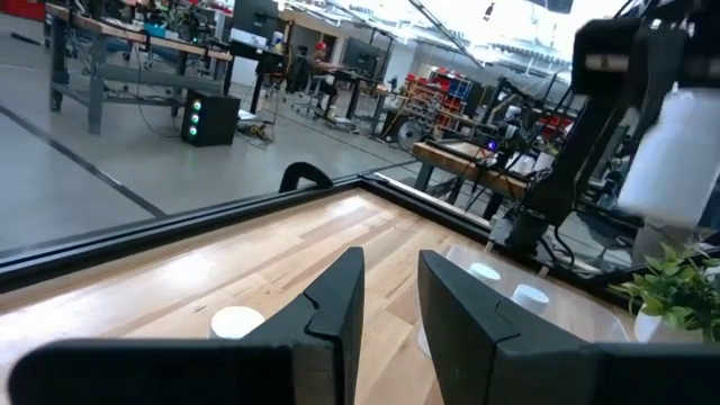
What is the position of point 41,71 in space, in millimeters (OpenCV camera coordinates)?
(-3602, -1502, 4043)

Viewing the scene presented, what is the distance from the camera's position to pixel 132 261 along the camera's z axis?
39.4 cm

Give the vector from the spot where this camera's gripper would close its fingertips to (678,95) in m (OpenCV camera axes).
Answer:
(0.198, -0.092, 0.128)

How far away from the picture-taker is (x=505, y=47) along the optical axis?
4.378m

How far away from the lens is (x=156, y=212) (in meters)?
2.143

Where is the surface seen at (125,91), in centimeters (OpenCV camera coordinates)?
(-235.4, -113.0, 358.4)

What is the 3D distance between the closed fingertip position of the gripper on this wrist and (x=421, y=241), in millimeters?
591

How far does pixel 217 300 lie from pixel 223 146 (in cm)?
341.4

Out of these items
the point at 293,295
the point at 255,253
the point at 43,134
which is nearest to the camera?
the point at 293,295

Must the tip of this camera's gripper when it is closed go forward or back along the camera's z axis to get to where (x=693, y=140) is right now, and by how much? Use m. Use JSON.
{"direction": "forward", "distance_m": 0.108}

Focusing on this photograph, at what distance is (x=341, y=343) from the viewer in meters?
0.063

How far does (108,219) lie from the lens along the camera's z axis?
1.955 meters

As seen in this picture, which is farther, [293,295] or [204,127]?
[204,127]

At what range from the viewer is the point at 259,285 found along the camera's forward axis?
0.421m

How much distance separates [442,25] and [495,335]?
5.183 metres

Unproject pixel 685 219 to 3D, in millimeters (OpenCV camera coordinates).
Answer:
(193, 9, 215)

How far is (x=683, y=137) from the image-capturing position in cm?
22.0

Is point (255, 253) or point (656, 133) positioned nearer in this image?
point (656, 133)

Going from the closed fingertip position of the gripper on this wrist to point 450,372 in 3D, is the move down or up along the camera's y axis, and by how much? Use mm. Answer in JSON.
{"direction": "down", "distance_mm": 18}

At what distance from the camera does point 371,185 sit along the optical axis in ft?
2.914

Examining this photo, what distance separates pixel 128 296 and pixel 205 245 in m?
0.125

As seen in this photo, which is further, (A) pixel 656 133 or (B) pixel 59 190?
(B) pixel 59 190

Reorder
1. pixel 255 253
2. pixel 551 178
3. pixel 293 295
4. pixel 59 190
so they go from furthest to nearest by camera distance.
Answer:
pixel 59 190
pixel 551 178
pixel 255 253
pixel 293 295

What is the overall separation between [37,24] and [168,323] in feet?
19.624

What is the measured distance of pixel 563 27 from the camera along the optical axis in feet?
13.406

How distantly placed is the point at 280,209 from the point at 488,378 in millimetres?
592

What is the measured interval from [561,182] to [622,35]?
0.416 meters
